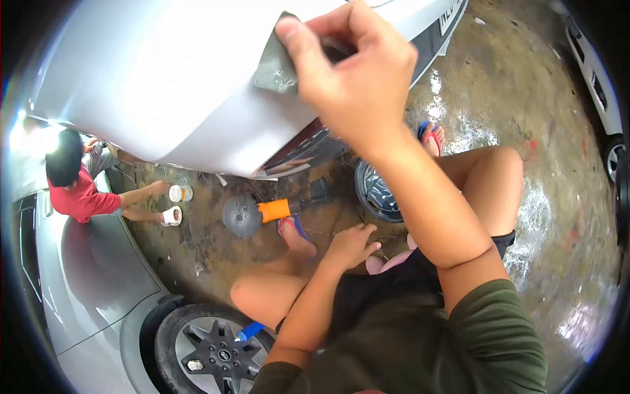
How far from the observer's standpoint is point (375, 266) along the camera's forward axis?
0.76m

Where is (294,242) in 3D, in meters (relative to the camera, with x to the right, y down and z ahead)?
(-0.113, 0.172, 0.810)

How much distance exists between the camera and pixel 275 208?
831 mm

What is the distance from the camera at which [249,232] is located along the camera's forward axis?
755 mm

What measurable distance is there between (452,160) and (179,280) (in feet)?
5.39

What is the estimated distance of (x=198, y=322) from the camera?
720 mm

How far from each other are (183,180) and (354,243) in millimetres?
1164

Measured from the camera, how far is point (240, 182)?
0.98 m

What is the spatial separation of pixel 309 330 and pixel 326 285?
9.9 centimetres

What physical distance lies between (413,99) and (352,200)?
54.0 centimetres

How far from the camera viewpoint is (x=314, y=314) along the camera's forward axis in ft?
1.15

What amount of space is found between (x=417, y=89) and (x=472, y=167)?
0.57m

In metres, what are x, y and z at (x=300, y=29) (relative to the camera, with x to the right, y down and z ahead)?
(-0.015, -0.121, 0.105)

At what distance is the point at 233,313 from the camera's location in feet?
3.08

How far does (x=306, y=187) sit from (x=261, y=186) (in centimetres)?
23.0

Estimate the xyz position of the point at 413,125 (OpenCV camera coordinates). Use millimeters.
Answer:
(401, -327, 780)

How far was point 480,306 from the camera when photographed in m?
0.14

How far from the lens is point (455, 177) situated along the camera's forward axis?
1.445ft
